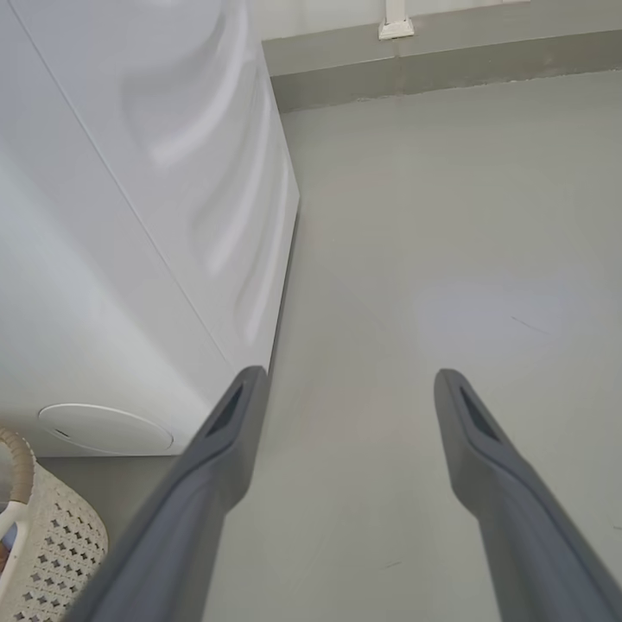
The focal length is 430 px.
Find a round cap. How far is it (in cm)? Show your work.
Position in the image: (103, 425)
Opposite edges: (39, 412), (168, 447)
Size in the image = √((168 - 39)² + (447 - 412)²) = 134 px
True size ≈ 10.4 cm
Depth = focal length × true size / size in the image = 430 × 10.4 / 134 = 33.4 cm
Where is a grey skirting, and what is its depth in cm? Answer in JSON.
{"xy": [561, 53], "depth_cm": 74.1}
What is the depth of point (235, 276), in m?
0.366
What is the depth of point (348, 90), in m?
0.807
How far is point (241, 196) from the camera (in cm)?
39.0
